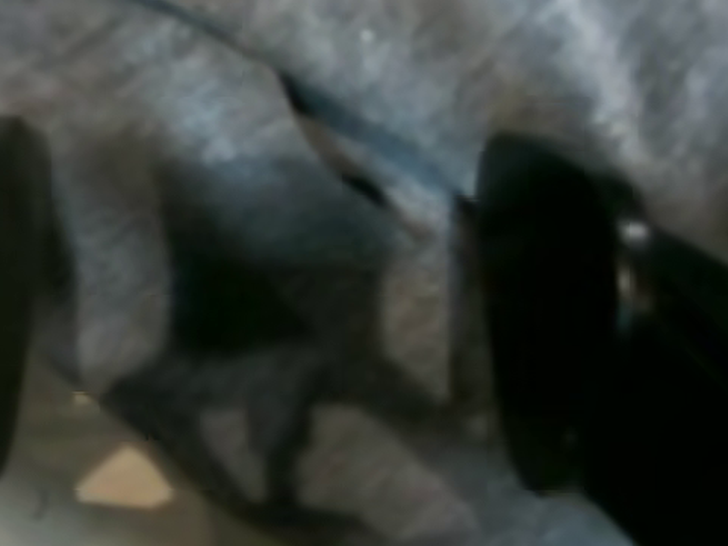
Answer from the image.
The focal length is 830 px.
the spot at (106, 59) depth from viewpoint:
117 mm
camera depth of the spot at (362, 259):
118 mm
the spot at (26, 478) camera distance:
161 mm
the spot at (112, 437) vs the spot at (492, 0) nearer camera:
The spot at (492, 0)
